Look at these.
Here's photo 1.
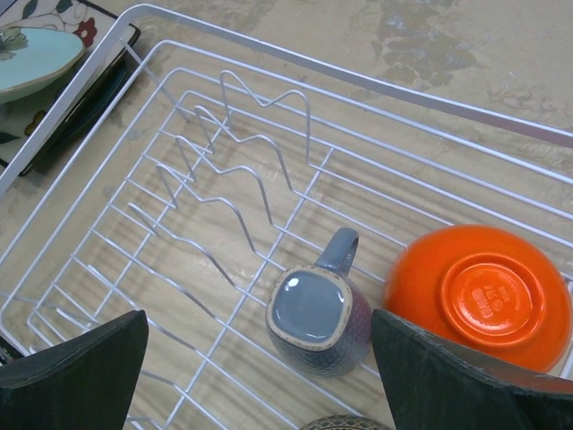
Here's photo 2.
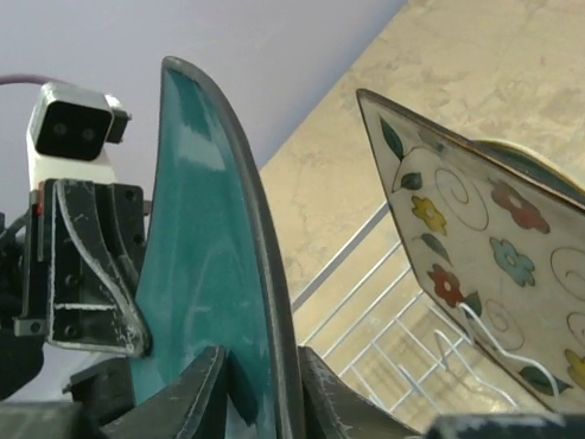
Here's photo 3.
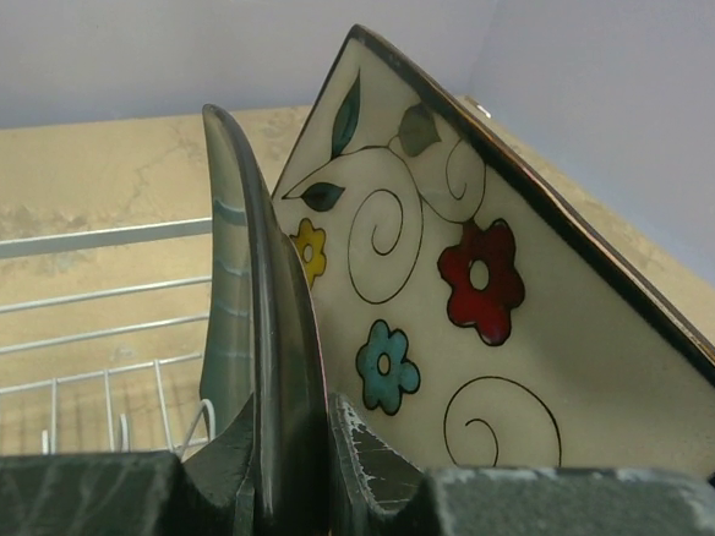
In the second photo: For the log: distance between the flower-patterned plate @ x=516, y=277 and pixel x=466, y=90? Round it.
Pixel x=466, y=90 lies at a distance from the flower-patterned plate @ x=516, y=277 of about 14 in.
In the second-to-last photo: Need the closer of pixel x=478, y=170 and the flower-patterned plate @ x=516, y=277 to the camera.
Checking pixel x=478, y=170 against the flower-patterned plate @ x=516, y=277, the one with less depth is pixel x=478, y=170.
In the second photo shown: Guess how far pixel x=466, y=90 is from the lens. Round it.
The range from the camera to pixel x=466, y=90 is 24 in.
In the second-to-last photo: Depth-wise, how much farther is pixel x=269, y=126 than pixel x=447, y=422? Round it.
Behind pixel x=447, y=422, at a greater camera distance, sits pixel x=269, y=126, by 29 in.
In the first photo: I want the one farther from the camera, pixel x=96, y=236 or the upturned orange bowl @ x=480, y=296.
From the camera's viewpoint, the farther of pixel x=96, y=236 and the upturned orange bowl @ x=480, y=296 is pixel x=96, y=236.
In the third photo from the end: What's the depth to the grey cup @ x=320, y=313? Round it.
The estimated depth of the grey cup @ x=320, y=313 from the camera is 8 in.
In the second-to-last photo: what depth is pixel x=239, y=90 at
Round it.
From where the picture was taken, pixel x=239, y=90 is about 29 in away.
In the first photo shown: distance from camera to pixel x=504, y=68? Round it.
Relative to the camera, pixel x=504, y=68 sits at a depth of 14 in.
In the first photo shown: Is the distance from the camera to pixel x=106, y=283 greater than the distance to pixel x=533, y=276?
yep
